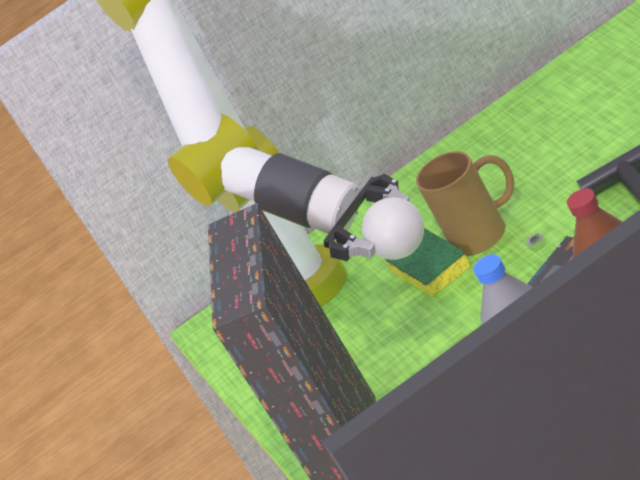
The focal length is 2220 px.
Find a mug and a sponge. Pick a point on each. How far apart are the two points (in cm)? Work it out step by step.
Mug: at (464, 200), depth ≈ 259.9 cm
Sponge: at (431, 264), depth ≈ 262.3 cm
Gap across the image ≈ 8.4 cm
Depth gap = 262.3 − 259.9 = 2.4 cm
Straight-line distance = √(gap across the image² + depth gap²) = √(8.4² + 2.4²) = 8.7 cm
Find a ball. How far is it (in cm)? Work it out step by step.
Location: (393, 228)
Edge pixels: (375, 204), (412, 252)
Size in pixels = √((412 − 375)² + (252 − 204)²) = 61 px
Real size ≈ 6.5 cm
Depth = focal length × real size ÷ size in pixels = 2220 × 6.5 ÷ 61 = 236.6 cm
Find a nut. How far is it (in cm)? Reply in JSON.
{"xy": [536, 242], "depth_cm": 258.9}
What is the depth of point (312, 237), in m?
2.829
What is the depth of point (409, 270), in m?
2.634
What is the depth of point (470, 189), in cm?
259.8
